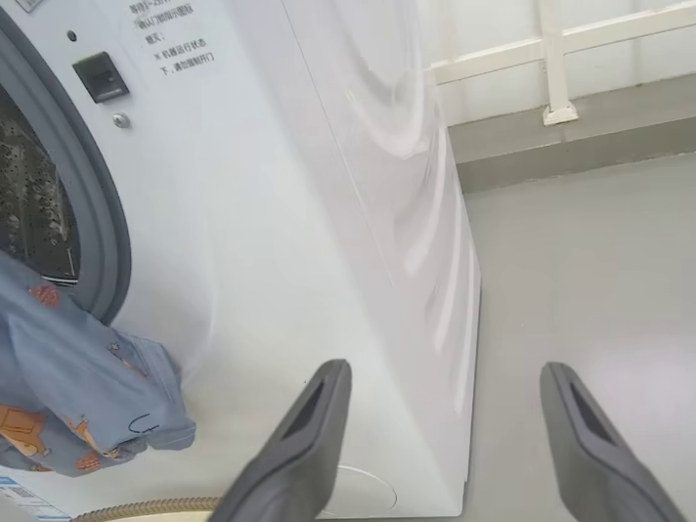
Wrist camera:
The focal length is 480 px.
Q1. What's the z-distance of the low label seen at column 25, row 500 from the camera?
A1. 58.0 cm

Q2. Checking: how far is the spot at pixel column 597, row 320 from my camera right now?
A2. 55.5 cm

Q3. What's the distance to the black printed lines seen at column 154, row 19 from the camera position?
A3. 21.7 cm

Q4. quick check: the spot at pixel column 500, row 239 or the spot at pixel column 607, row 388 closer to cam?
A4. the spot at pixel column 607, row 388

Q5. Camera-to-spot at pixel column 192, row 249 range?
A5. 30.3 cm

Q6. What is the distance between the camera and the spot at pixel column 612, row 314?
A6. 55.3 cm

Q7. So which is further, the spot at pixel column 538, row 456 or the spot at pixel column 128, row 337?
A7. the spot at pixel column 538, row 456

